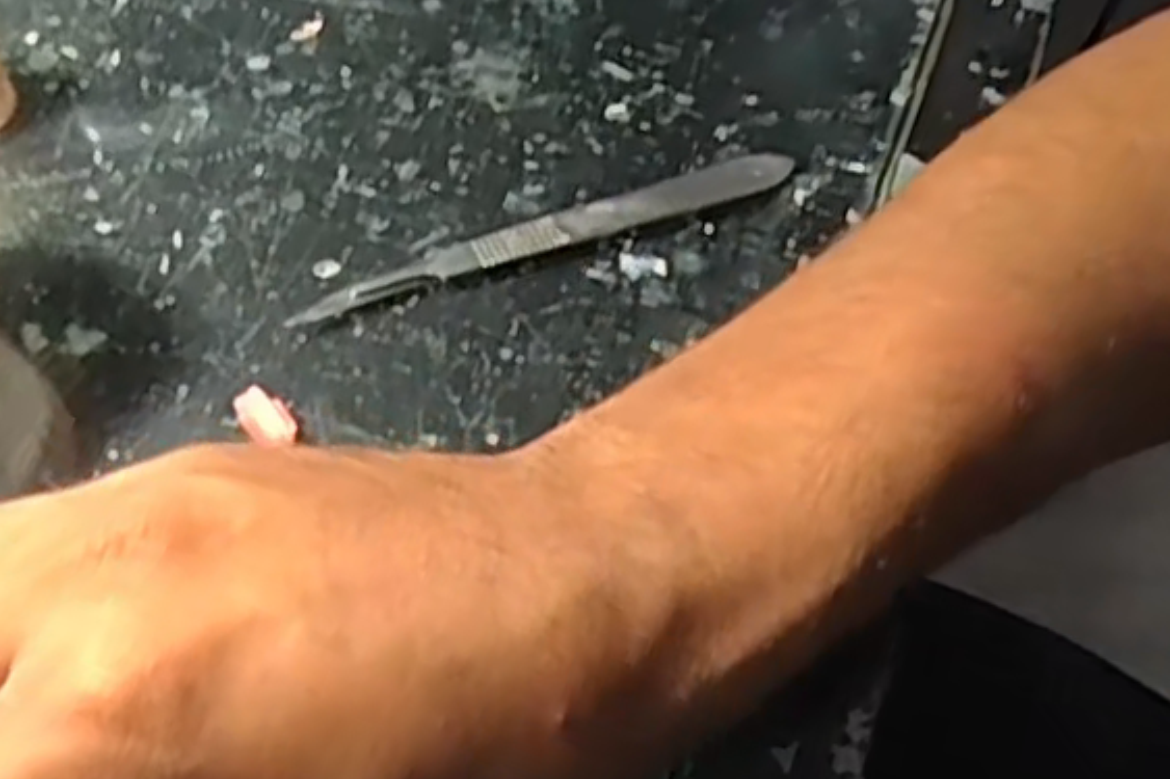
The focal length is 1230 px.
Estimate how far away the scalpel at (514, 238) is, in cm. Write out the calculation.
Edge pixels: (290, 318), (795, 165)
True span ≈ 13.5 cm
Apparent span = √((795 − 290)² + (318 − 165)²) = 528 px
Depth = focal length × true span ÷ apparent span = 1230 × 13.5 ÷ 528 = 31.4 cm
